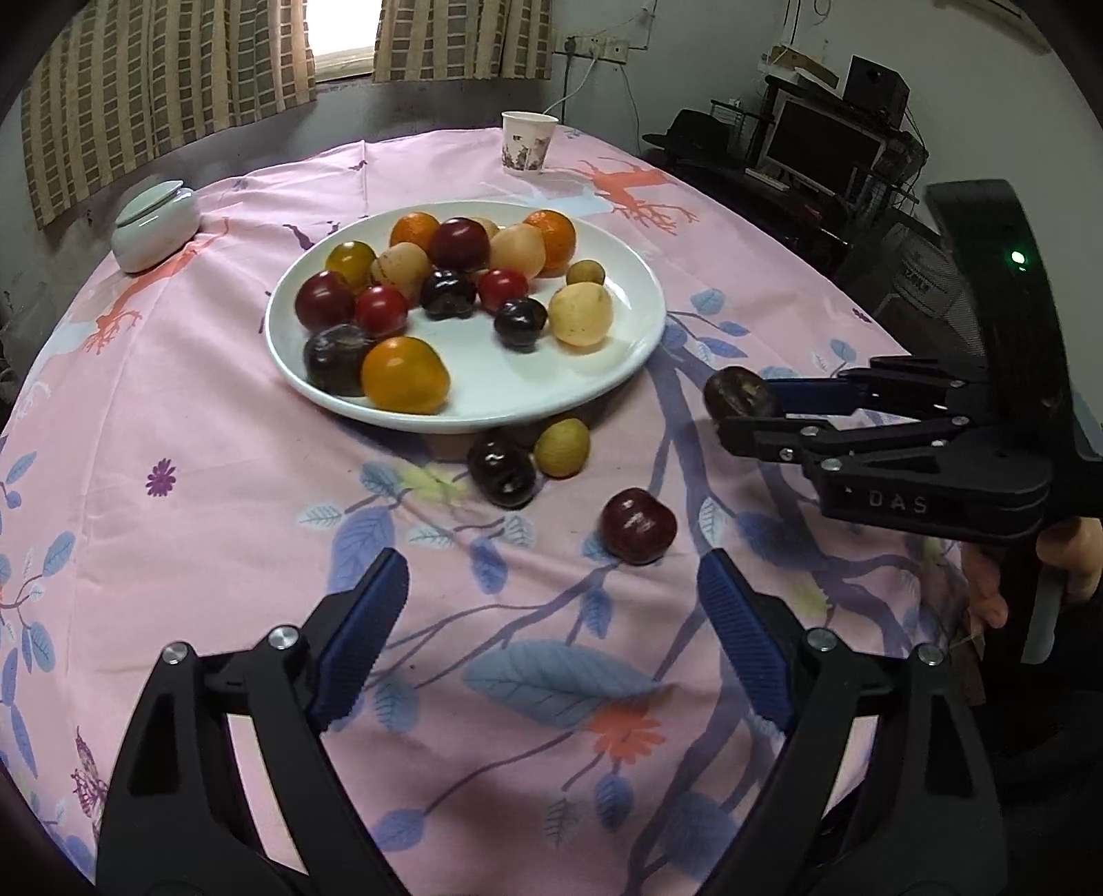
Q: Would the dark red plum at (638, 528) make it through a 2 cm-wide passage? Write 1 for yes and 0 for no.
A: 0
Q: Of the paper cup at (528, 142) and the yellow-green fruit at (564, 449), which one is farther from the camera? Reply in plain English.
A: Of the yellow-green fruit at (564, 449) and the paper cup at (528, 142), the more remote from the camera is the paper cup.
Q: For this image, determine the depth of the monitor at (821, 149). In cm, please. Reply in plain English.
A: The monitor at (821, 149) is at a depth of 96.7 cm.
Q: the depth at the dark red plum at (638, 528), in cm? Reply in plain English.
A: Measured from the camera, the dark red plum at (638, 528) is 16.5 cm away.
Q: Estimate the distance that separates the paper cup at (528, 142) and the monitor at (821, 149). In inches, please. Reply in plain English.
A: The direct distance between the paper cup at (528, 142) and the monitor at (821, 149) works out to 49.4 in.
